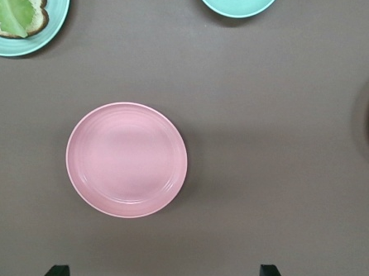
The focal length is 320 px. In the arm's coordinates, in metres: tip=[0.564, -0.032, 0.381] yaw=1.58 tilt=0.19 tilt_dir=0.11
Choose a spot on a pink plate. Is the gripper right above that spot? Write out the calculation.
Pink plate: at (126, 159)
Spot straight below the gripper: (175, 127)
Offset right in the picture ≈ -0.084 m
Offset up in the picture ≈ -0.059 m
Picture right, in the arm's axes = (cos(yaw), sin(yaw)) = (cos(1.58), sin(1.58)) = (-0.009, 1.000)
Picture up, in the arm's axes = (-sin(yaw), cos(yaw)) = (-1.000, -0.009)
Move = offset right × picture right + offset up × picture up = -0.084 × (-0.009, 1.000) + (-0.059) × (-1.000, -0.009) = (0.060, -0.083) m
Goal = tip + move = (0.564, -0.032) + (0.060, -0.083) = (0.624, -0.115) m
Distance to move = √(0.060² + (-0.083)²) = 0.102 m
Lined up (within 0.02 m)? 0.102 ≥ 0.02, so no
